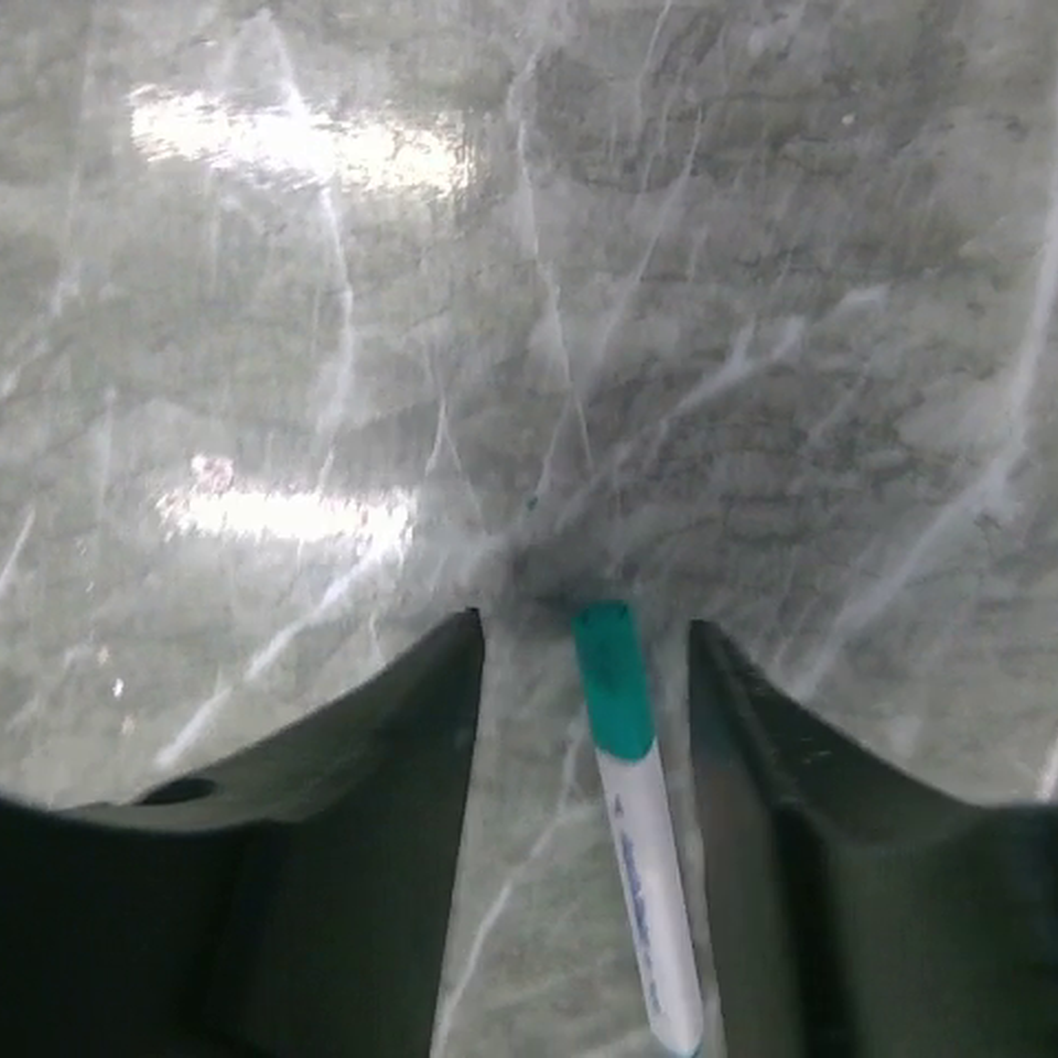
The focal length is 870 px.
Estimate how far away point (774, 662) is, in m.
0.18
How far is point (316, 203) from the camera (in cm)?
13.9
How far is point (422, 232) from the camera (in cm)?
14.2
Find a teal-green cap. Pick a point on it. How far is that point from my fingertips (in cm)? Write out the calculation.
Where the fingertips would meet: at (586, 637), depth ≈ 14.9 cm
Teal-green cap: at (607, 633), depth ≈ 16.6 cm
Ahead = object depth - fingertip depth = 16.6 - 14.9 = 1.7 cm
Right of the fingertips ≈ 0.3 cm
Down from the fingertips ≈ 0.1 cm
Straight-line distance = √(ahead² + right² + down²) = √(1.7² + 0.3² + 0.1²) = 1.7 cm
